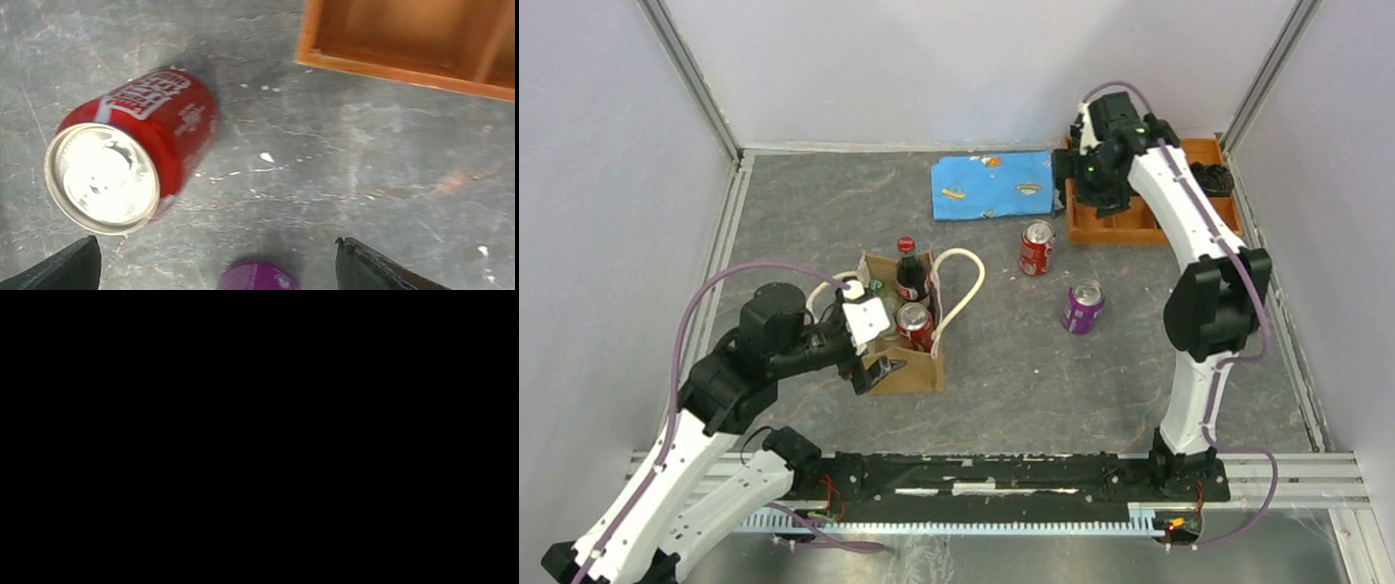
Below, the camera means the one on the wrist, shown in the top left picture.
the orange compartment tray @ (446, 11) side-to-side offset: right: 124 mm
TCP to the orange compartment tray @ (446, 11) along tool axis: 147 mm
